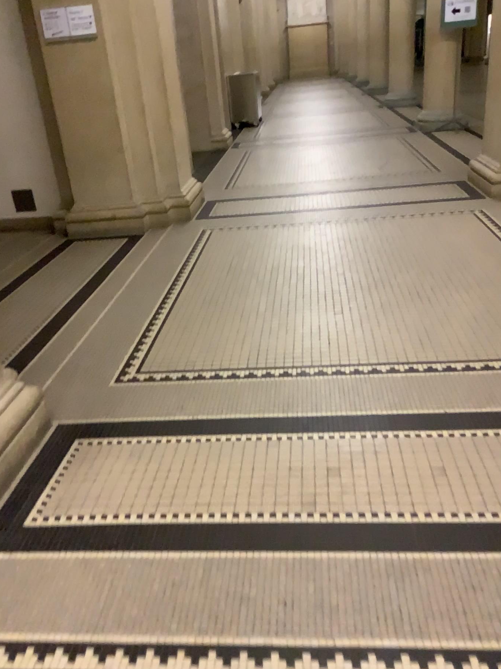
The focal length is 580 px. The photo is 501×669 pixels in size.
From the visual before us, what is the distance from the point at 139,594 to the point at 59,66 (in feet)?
14.9

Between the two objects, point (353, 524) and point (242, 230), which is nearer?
point (353, 524)

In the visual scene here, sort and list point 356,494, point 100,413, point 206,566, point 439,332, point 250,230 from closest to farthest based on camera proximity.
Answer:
point 206,566
point 356,494
point 100,413
point 439,332
point 250,230

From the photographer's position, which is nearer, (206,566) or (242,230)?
(206,566)

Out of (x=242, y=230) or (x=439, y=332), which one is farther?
(x=242, y=230)

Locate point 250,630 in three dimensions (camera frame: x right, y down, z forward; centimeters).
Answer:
(0, 76, 151)

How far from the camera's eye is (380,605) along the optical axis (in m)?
1.55

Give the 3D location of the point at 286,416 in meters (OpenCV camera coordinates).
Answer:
(0.15, 0.33, 2.40)

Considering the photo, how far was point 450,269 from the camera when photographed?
3732mm

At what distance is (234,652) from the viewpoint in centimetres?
145

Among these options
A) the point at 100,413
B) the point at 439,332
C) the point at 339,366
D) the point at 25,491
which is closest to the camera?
the point at 25,491

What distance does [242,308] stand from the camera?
346 cm

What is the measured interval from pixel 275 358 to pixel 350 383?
1.41 ft

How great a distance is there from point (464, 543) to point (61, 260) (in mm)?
3829

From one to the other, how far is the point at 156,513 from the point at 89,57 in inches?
165

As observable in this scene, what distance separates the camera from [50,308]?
3754mm

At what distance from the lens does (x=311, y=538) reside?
5.85 feet

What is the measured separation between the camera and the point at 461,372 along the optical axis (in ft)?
8.43

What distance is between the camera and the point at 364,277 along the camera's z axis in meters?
3.74

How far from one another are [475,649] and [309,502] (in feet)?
2.12

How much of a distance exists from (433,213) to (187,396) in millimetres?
3204

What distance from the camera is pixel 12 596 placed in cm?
167

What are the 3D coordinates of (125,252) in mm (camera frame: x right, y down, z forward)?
(-1011, -665, 4729)
